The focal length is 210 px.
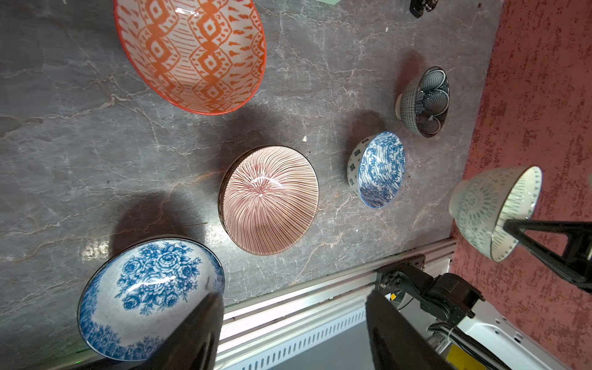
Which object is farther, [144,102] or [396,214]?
[396,214]

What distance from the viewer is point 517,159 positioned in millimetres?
580

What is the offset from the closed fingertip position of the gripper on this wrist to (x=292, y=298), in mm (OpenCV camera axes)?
(-2, 137, 268)

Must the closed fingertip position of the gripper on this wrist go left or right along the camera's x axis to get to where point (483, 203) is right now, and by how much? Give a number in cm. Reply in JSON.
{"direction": "right", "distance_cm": 22.7}

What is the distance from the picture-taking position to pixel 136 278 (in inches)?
8.78

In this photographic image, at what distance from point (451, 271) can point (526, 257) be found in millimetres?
201

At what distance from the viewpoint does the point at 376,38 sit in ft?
1.16

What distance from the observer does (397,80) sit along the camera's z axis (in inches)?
15.82

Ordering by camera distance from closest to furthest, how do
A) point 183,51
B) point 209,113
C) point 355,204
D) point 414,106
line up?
point 209,113 < point 183,51 < point 414,106 < point 355,204

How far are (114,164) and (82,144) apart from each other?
2.8cm

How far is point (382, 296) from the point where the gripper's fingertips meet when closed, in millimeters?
39

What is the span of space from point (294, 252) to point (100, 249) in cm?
24.2

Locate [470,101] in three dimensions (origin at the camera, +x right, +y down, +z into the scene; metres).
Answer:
(0.483, -0.211, 0.568)

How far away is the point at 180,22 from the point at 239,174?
149 mm

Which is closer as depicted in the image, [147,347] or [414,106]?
[147,347]

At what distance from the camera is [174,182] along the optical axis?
23.5cm

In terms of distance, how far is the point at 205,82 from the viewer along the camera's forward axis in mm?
223

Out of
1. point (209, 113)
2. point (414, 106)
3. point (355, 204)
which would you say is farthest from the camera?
point (355, 204)

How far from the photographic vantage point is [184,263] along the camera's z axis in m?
0.25

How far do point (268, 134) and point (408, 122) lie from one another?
0.26 metres

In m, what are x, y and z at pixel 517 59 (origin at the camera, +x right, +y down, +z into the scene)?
(0.619, -0.321, 0.572)

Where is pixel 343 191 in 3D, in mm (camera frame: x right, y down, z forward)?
(92, 14, 379)

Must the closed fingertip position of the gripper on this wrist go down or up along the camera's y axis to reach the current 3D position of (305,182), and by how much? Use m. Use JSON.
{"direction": "up", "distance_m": 0.052}

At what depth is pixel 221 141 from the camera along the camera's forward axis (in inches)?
9.99

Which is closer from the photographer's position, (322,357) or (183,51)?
(183,51)

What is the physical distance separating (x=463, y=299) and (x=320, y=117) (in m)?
0.41

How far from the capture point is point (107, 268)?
0.18m
